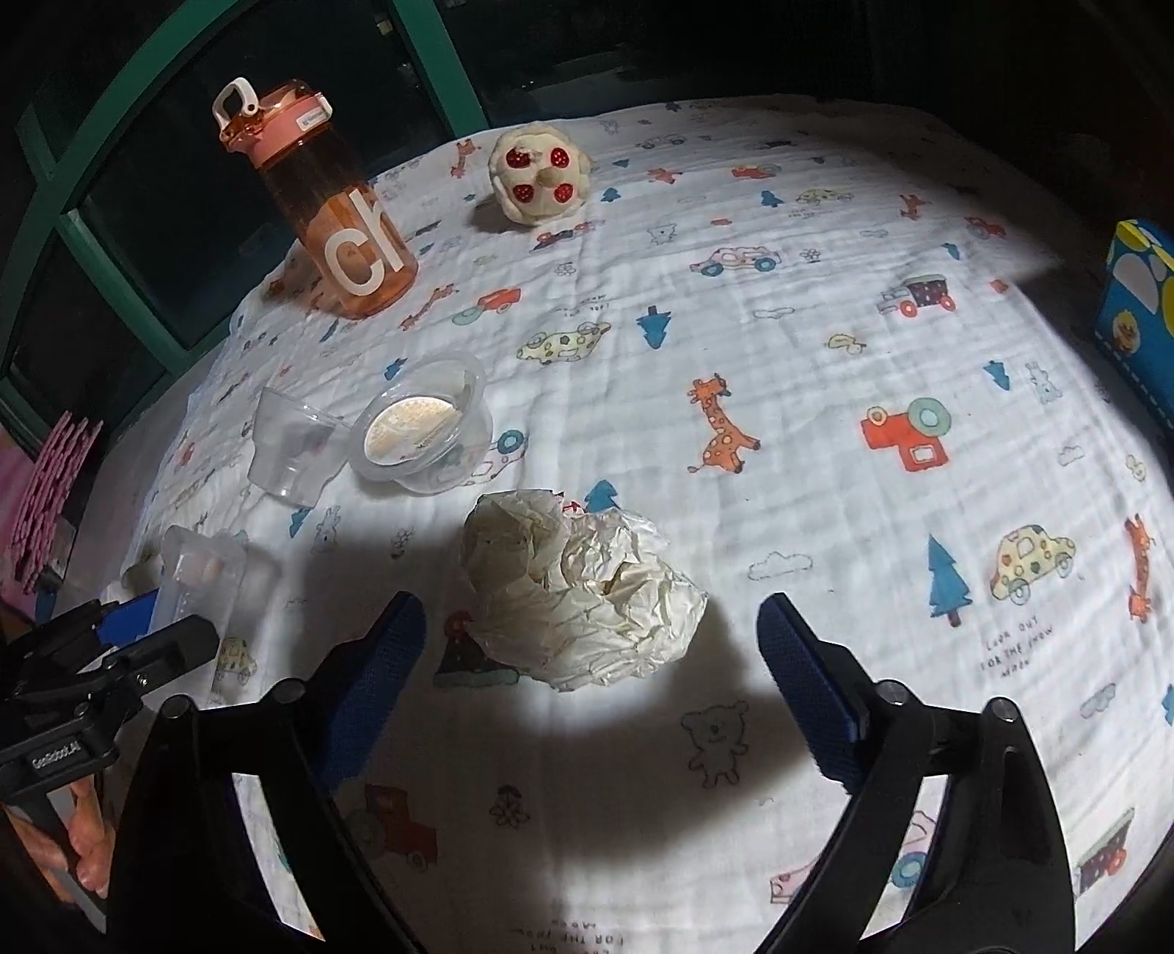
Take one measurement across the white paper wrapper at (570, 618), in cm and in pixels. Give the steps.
Actual size: about 4.7 cm
Edge pixels: (553, 687), (598, 513)
Size in the image = sqrt((598 - 553)^2 + (687 - 513)^2) = 180 px
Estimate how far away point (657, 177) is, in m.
0.32
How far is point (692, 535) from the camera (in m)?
0.15
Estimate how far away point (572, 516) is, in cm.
11.7
